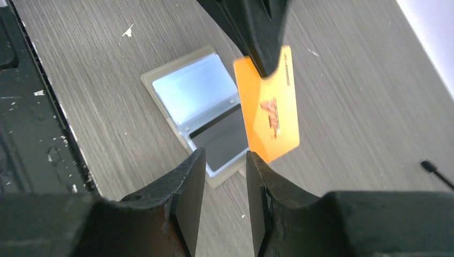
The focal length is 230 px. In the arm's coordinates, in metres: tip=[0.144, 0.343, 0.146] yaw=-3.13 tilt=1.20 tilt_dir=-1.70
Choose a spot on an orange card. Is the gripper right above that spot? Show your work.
Orange card: at (267, 93)
Where the gripper would land: (184, 174)
Offset right in the image ≈ 0.033 m
Offset up in the image ≈ 0.048 m
Image right, in the arm's axes = (cos(yaw), sin(yaw)) = (cos(-3.13), sin(-3.13)) = (-1.000, -0.012)
Image up, in the arm's axes = (-sin(yaw), cos(yaw)) = (0.012, -1.000)
Move = offset right × image right + offset up × image up = 0.033 × (-1.000, -0.012) + 0.048 × (0.012, -1.000) = (-0.032, -0.048) m
Target = tip + move = (0.144, 0.343) + (-0.032, -0.048) = (0.112, 0.295) m
Distance to move = √((-0.032)² + (-0.048)²) = 0.058 m
Lined up (within 0.02 m)? 0.058 ≥ 0.02, so no
